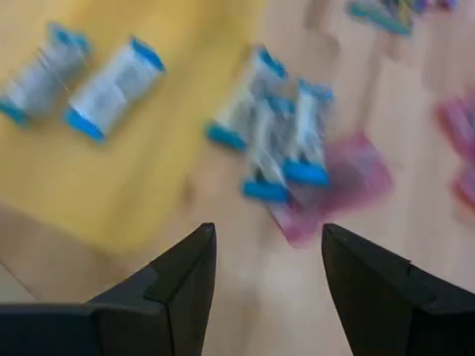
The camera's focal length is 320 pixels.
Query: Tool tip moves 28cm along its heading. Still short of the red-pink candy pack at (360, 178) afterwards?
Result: No
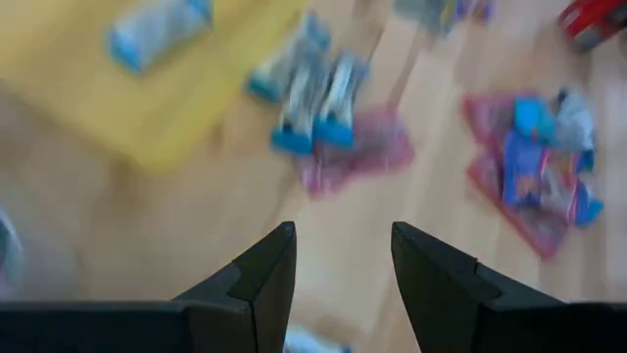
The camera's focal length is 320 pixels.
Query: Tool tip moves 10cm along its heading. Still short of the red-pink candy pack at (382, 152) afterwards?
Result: Yes
